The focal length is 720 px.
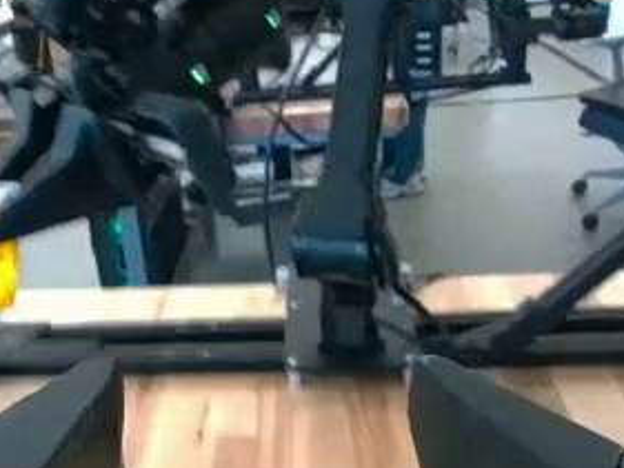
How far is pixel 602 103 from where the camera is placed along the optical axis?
9.689ft

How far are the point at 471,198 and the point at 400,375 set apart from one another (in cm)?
260.9

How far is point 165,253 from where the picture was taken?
7.155ft

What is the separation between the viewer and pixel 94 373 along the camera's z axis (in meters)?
0.093

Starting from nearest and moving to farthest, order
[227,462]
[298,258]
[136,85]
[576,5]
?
[136,85], [227,462], [298,258], [576,5]

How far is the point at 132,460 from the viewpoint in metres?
0.585

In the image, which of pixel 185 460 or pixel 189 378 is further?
pixel 189 378

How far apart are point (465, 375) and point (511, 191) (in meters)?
3.273

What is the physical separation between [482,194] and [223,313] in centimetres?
261.4

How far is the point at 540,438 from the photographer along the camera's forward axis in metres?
0.081

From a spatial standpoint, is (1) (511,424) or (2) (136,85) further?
(2) (136,85)

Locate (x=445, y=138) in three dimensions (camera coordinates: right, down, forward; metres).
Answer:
(0.702, -0.511, 4.049)

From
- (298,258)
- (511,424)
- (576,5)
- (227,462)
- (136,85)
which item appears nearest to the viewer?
(511,424)

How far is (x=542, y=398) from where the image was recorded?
25.59 inches

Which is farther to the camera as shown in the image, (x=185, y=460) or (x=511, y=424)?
(x=185, y=460)

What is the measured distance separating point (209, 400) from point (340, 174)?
0.787 feet

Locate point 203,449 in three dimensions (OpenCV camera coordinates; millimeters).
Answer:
(-93, 183, 595)

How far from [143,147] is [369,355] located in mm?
361

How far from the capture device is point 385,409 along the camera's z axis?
643mm

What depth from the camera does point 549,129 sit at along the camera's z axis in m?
4.027

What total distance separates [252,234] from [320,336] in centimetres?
213.7

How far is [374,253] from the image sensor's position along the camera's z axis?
0.653m

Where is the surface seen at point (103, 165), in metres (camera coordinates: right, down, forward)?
(-0.117, -0.038, 0.391)
